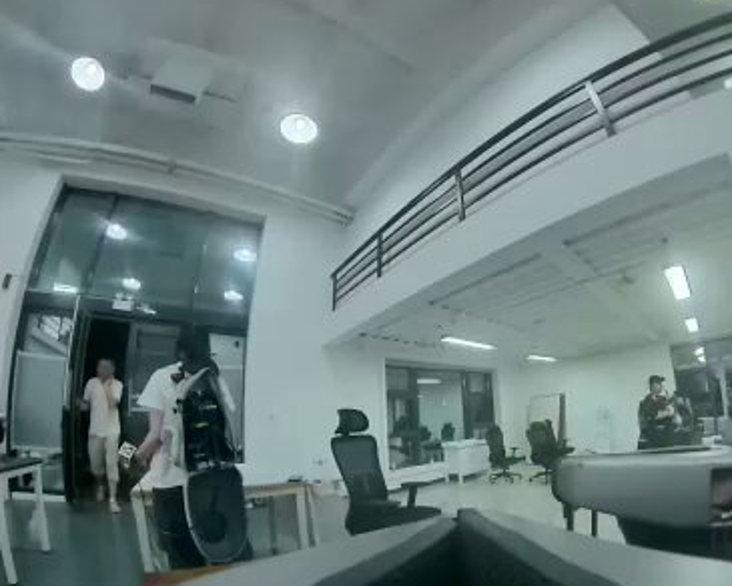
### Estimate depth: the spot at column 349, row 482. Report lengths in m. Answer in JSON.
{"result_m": 1.59}

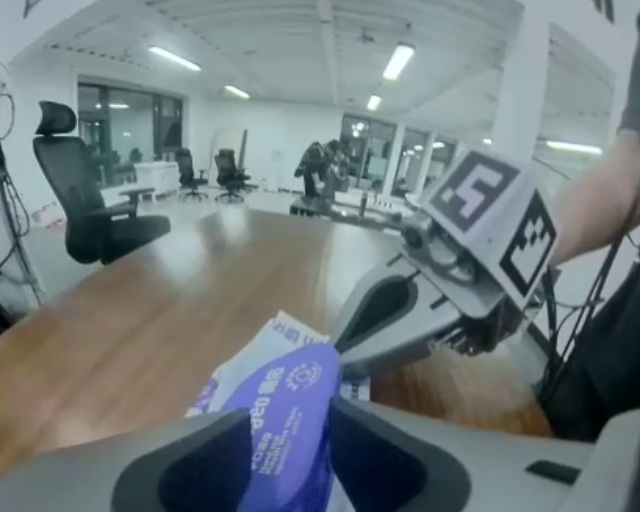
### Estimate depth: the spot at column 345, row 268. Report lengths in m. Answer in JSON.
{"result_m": 0.41}

